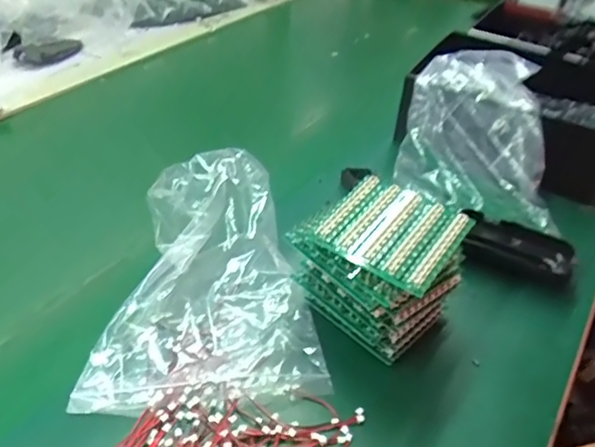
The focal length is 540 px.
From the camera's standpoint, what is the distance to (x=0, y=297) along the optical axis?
2.957 ft

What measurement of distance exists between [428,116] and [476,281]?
20.5 centimetres

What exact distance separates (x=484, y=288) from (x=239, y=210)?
9.00 inches

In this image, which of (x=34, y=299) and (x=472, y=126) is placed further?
(x=34, y=299)

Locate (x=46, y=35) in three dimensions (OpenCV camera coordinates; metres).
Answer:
(-0.432, -0.324, 0.923)

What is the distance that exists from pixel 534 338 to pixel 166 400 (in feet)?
0.968

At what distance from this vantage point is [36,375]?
0.925 m

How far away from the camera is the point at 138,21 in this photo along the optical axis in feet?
3.357

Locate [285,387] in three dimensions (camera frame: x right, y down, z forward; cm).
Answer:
(-0.8, 11.7, 38.3)

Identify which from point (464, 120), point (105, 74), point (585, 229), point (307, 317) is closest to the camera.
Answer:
point (307, 317)

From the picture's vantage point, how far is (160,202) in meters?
0.447

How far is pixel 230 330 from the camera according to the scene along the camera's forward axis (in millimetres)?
418

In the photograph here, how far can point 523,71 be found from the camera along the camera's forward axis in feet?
1.879

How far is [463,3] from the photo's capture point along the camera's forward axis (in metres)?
1.134

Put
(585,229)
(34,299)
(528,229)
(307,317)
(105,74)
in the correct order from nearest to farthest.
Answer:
(307,317) → (528,229) → (585,229) → (105,74) → (34,299)

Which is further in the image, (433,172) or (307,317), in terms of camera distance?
(433,172)

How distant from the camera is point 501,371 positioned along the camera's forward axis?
1.354 ft

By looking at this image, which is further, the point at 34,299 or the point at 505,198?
the point at 34,299

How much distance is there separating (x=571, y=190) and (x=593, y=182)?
0.099 ft

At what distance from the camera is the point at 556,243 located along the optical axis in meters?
0.509

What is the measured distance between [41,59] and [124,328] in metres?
0.601

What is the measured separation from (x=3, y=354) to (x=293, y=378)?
28.62 inches

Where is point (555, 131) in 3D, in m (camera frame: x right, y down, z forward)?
(0.297, -0.106, 0.617)
